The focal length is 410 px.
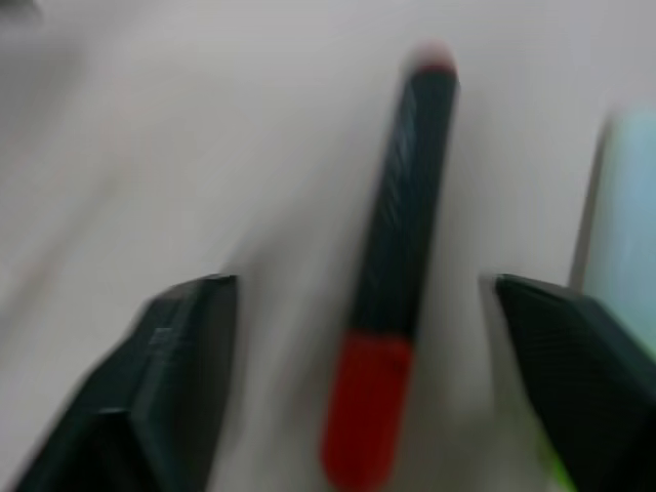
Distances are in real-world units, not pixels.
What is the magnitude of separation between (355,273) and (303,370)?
2.8 centimetres

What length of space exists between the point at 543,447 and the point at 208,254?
9.1 centimetres

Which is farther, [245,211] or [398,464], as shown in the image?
[245,211]

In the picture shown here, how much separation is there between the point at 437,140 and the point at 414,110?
10 mm

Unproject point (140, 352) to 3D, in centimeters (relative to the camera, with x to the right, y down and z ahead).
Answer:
(-2.8, 1.6, 6.2)

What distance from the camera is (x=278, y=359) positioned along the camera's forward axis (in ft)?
0.323

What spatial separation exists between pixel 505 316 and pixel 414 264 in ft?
0.077

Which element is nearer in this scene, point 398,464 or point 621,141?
point 398,464

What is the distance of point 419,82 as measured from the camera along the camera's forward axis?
0.113 m

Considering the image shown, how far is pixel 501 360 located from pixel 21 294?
0.401 ft

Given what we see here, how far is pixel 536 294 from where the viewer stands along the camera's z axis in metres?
0.080

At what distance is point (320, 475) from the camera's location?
0.287 feet

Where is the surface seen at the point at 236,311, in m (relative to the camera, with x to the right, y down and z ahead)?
(-0.021, 0.016, 0.100)

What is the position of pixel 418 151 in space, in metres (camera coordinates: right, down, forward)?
(0.025, -0.025, 0.106)

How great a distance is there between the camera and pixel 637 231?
100mm

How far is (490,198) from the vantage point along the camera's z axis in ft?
0.371

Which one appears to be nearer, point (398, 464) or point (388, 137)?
point (398, 464)

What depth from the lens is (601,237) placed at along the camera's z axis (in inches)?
4.09

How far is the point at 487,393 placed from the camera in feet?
0.303

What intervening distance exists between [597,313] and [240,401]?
76 millimetres

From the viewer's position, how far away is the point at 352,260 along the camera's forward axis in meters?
0.108
